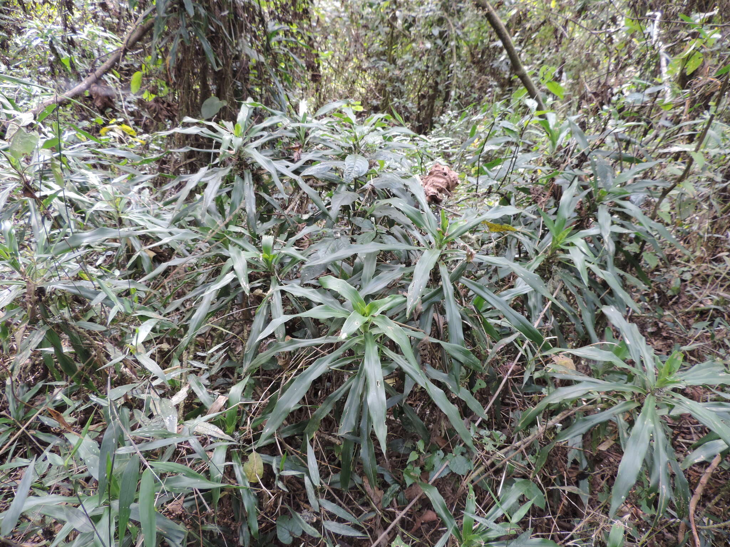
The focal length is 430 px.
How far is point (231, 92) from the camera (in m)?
2.042
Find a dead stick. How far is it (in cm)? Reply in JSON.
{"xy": [99, 71], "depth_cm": 197.8}
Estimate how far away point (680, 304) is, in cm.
162.3
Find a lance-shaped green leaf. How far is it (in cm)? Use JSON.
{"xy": [572, 395], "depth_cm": 104.1}
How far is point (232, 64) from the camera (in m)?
2.010
